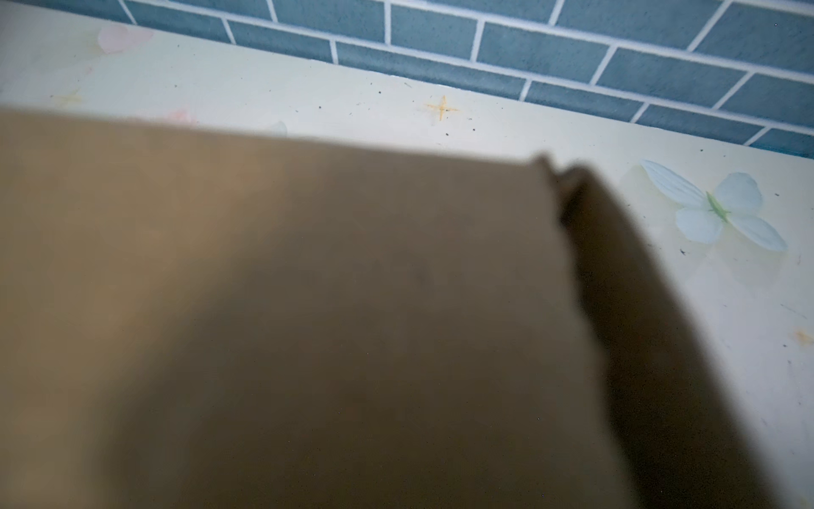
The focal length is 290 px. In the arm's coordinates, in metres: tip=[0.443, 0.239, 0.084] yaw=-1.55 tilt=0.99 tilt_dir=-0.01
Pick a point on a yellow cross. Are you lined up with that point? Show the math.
Yellow cross: at (442, 108)
Going straight down, the gripper lands at: (405, 435)
Offset right in the image ≈ 0.035 m
Offset up in the image ≈ 0.258 m
Image right, in the arm's axes = (cos(yaw), sin(yaw)) = (cos(-1.55), sin(-1.55)) = (0.021, -1.000)
Image up, in the arm's axes = (-sin(yaw), cos(yaw)) = (1.000, 0.021)
Move = offset right × image right + offset up × image up = 0.035 × (0.021, -1.000) + 0.258 × (1.000, 0.021) = (0.259, -0.030) m
Goal = tip + move = (0.443, 0.239) + (0.259, -0.030) = (0.702, 0.209) m
Length of the move = √(0.259² + (-0.030)²) = 0.261 m
Lined up (within 0.02 m)? 0.261 ≥ 0.02, so no
